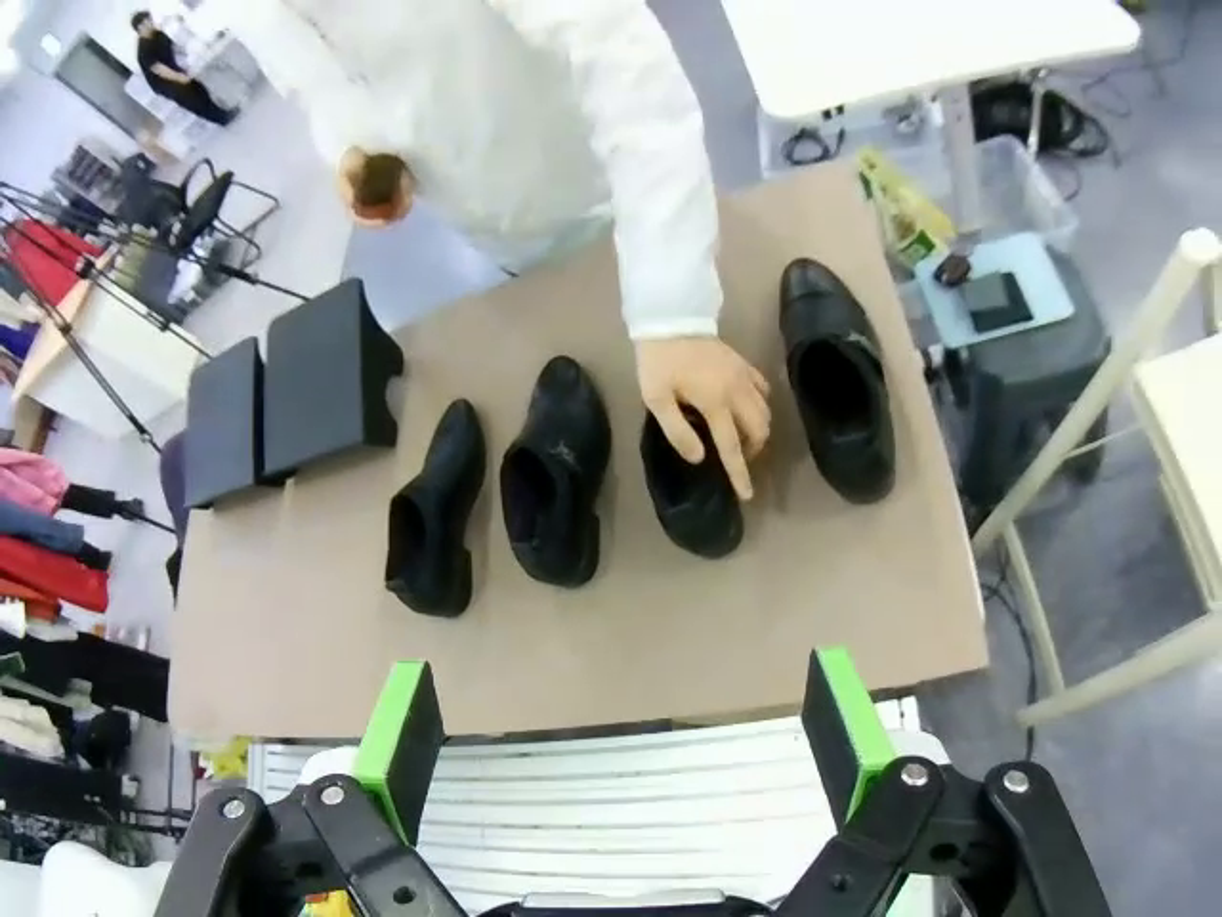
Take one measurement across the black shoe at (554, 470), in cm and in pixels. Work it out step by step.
Actual size: about 10.4 cm
Edges: (503, 465), (602, 476)
Apparent size = sqrt((602 - 503)^2 + (476 - 465)^2) = 100 px
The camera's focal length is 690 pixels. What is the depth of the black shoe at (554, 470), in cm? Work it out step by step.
Distance = focal length * actual size / apparent size = 690 * 10.4 / 100 = 71.8 cm
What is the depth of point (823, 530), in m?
0.612
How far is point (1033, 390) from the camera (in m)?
1.030
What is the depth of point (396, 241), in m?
2.745
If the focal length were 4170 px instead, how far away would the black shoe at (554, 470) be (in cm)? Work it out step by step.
Distance = focal length * actual size / apparent size = 4170 * 10.4 / 100 = 433.7 cm
